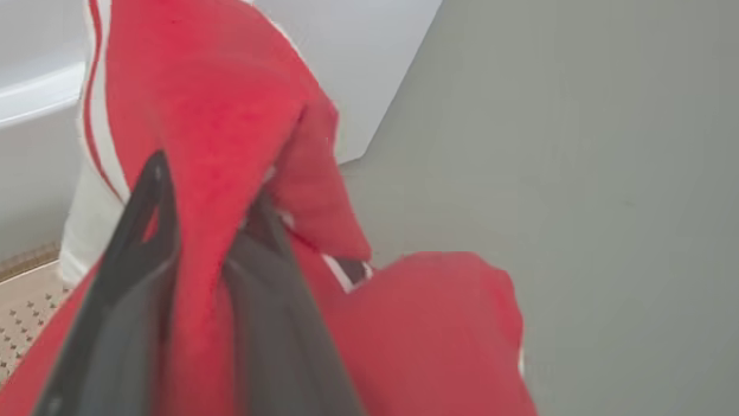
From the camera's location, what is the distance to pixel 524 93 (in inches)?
29.14

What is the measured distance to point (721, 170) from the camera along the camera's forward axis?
742 millimetres

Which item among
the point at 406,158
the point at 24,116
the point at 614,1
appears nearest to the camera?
the point at 24,116

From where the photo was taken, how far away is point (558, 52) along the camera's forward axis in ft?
2.585

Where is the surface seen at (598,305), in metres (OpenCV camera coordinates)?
(0.204, 0.086, 0.619)

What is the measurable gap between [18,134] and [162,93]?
261 millimetres

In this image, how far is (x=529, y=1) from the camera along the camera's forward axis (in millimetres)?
830

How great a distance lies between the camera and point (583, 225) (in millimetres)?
661

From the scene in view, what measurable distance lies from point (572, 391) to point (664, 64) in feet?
1.512

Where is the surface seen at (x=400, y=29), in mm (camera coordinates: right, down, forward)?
(23, -127, 422)

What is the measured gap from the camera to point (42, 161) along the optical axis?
1.111 ft

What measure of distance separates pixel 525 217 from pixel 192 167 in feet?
1.918

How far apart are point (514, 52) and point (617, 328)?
0.342m

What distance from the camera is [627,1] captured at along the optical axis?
34.39 inches

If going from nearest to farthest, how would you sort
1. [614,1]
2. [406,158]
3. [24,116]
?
[24,116], [406,158], [614,1]

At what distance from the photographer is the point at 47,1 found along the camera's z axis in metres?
0.264

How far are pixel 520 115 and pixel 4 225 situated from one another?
562 mm

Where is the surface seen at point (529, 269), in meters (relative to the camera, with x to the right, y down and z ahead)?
(0.146, 0.056, 0.619)

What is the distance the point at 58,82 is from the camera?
0.305m

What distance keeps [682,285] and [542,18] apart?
0.365m

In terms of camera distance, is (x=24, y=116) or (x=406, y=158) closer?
(x=24, y=116)

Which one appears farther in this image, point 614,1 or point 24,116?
point 614,1
